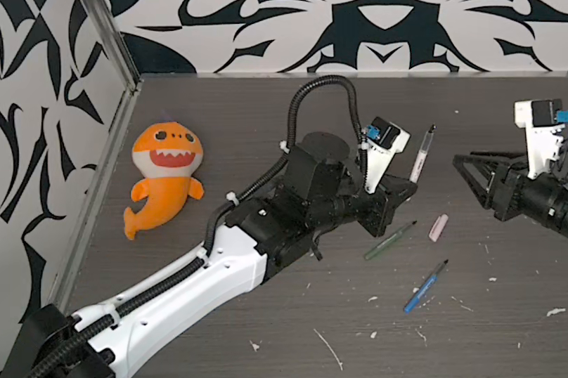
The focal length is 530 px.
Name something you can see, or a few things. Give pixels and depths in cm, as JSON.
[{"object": "dark green pen", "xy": [377, 249], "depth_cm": 95.8}, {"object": "orange shark plush toy", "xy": [166, 156], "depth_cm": 98.5}]
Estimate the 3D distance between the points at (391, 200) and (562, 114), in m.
0.227
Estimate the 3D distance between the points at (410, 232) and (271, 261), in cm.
45.5
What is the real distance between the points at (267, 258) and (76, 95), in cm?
73.5
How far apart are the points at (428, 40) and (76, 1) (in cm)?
74.4
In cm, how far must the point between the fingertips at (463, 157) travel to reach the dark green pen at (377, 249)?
32.7
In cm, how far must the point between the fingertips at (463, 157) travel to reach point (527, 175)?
10.4
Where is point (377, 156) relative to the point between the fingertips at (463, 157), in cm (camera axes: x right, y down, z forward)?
-11.4, -0.2, -1.6
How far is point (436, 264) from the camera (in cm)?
94.5
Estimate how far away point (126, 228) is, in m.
0.946
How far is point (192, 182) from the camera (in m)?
1.031
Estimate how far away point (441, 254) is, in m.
0.957
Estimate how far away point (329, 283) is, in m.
0.926
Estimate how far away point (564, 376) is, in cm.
82.9
